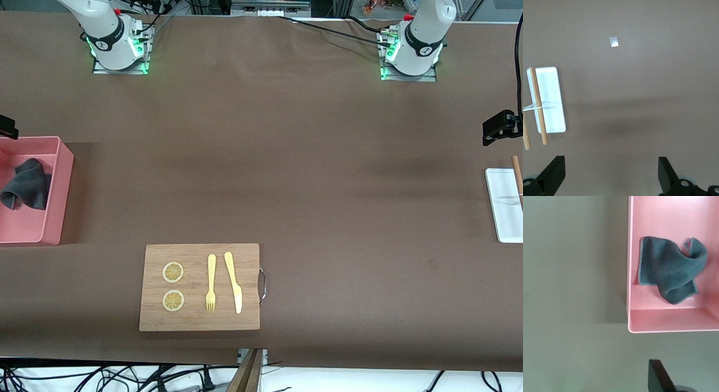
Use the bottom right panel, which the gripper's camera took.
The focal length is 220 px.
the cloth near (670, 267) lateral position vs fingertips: Right: 7 inches.
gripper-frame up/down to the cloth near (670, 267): Up: 2 inches.
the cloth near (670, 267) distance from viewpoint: 20 inches.
